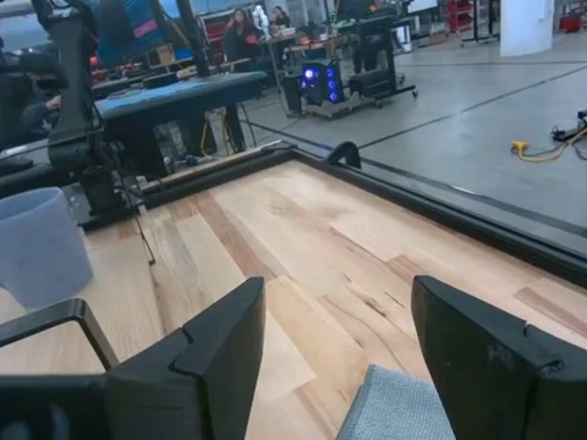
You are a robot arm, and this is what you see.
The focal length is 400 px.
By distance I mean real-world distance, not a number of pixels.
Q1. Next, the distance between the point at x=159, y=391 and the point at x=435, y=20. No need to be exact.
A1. about 7.2 metres

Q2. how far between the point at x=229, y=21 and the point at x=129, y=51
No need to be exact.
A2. about 4.3 metres

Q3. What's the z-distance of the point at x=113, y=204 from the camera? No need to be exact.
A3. about 0.7 metres

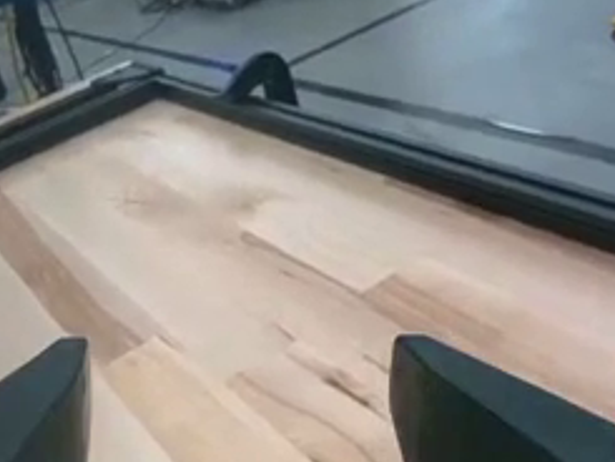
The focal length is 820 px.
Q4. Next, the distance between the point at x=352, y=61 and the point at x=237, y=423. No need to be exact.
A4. about 3.4 metres

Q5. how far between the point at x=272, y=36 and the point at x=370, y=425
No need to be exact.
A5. about 4.0 metres

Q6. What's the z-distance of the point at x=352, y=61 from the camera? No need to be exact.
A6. about 3.7 metres

